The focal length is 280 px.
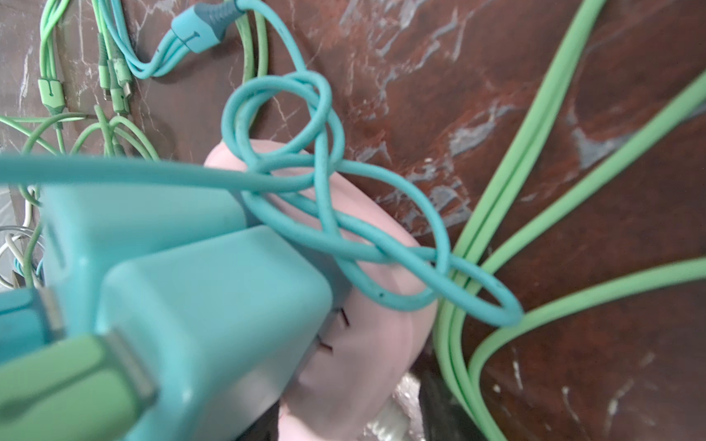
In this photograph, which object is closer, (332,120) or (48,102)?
(332,120)

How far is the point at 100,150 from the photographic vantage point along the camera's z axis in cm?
22.6

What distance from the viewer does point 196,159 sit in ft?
0.51

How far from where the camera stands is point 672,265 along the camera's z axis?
0.06 meters

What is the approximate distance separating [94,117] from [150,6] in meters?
0.12

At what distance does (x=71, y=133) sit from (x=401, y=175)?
331 mm

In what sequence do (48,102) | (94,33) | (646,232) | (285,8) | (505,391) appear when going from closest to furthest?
(646,232), (505,391), (285,8), (94,33), (48,102)

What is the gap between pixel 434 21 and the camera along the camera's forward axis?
84mm

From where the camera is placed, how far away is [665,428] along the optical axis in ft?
0.23

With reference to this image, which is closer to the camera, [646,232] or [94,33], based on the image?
[646,232]

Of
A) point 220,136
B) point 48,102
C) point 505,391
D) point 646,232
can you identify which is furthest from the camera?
point 48,102

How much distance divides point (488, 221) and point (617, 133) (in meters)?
0.03

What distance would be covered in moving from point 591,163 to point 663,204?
0.053ft

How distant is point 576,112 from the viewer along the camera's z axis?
7.0cm

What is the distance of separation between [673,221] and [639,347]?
0.096ft

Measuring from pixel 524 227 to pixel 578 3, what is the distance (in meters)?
0.05

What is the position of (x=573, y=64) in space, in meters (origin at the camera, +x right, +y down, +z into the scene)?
(0.052, -0.034, 0.067)

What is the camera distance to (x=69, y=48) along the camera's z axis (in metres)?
0.23

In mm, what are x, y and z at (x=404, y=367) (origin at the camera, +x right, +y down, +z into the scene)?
(15, 41, 82)

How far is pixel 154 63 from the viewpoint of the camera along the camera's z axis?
148 millimetres

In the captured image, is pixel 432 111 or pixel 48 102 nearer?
pixel 432 111

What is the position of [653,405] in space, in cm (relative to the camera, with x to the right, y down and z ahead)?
(7.4, 4.2, 7.0)

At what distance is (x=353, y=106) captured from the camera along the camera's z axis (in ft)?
0.33
